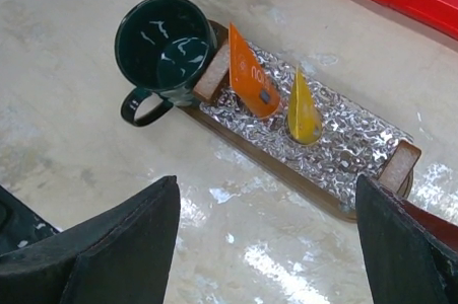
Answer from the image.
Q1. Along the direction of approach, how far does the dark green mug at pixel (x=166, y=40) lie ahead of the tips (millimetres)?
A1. 261 millimetres from the fingertips.

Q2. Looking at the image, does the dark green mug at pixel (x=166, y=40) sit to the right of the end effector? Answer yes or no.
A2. no

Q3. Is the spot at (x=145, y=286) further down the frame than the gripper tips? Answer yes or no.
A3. Yes.

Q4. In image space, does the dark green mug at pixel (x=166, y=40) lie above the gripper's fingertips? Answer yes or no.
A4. Yes.

